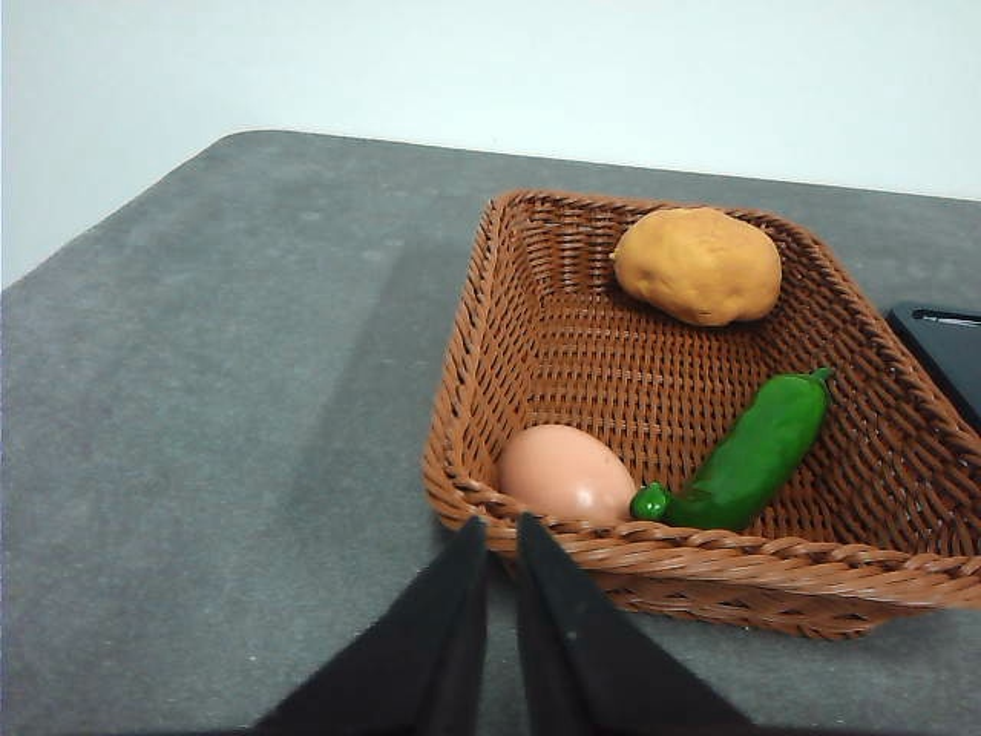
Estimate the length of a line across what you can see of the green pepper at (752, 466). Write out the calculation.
Physical span ≈ 2.9 cm
Edge pixels: (725, 435), (775, 492)
Apparent span = √((775 − 725)² + (492 − 435)²) = 76 px
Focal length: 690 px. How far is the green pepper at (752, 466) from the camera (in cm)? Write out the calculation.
Distance = focal length × physical span / apparent span = 690 × 2.9 / 76 = 26.3 cm
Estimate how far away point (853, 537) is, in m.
0.27
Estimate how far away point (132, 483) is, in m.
0.28
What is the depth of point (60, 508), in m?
0.27
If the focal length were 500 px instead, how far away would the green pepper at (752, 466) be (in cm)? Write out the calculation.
Distance = focal length × physical span / apparent span = 500 × 2.9 / 76 = 19.1 cm
